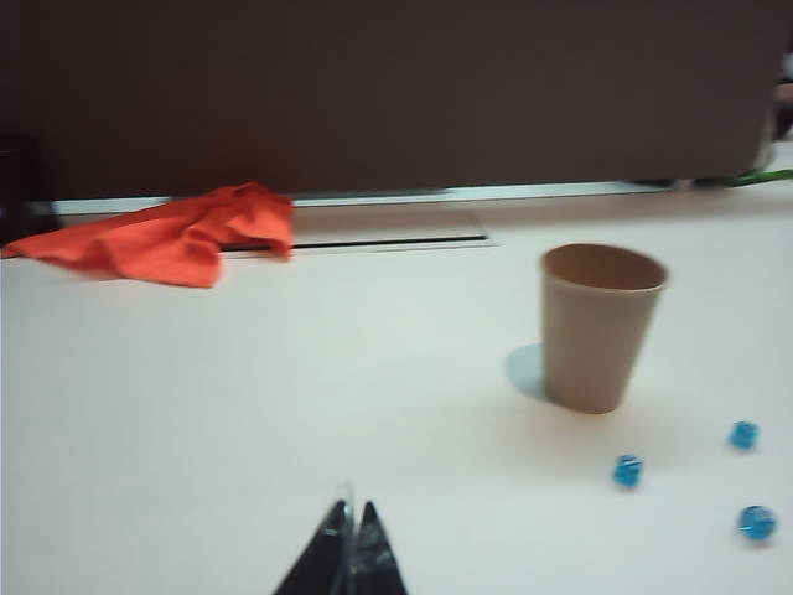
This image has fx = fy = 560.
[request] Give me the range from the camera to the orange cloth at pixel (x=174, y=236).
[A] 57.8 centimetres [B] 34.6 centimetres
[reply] [A] 57.8 centimetres
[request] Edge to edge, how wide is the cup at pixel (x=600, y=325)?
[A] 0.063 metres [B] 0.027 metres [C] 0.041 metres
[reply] [A] 0.063 metres
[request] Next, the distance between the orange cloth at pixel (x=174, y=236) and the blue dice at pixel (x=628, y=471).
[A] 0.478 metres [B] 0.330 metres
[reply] [A] 0.478 metres
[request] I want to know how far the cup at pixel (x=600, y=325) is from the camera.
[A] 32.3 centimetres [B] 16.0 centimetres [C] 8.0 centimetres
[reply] [A] 32.3 centimetres
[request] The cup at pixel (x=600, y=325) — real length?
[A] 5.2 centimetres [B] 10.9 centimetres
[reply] [B] 10.9 centimetres
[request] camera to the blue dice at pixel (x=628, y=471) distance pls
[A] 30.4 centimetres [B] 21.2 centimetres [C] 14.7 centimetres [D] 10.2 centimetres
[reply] [A] 30.4 centimetres
